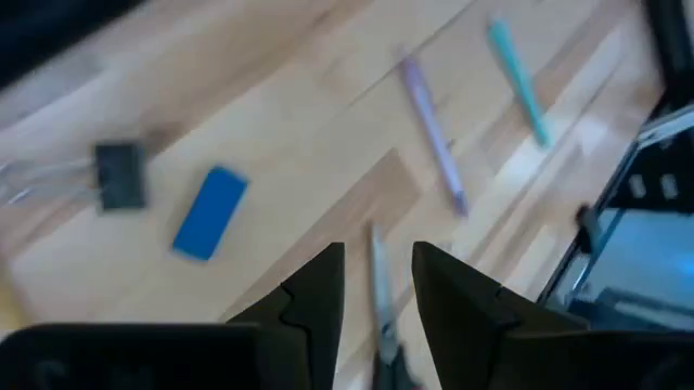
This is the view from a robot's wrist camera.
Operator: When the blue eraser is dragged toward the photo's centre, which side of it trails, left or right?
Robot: left
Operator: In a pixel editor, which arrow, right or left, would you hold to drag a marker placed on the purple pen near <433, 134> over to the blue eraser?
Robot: left
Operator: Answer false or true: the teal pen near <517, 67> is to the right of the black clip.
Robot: true
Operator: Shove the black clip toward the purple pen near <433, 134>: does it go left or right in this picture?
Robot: right
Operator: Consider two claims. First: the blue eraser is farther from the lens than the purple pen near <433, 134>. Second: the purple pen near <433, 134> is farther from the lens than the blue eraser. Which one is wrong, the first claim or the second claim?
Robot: the first claim
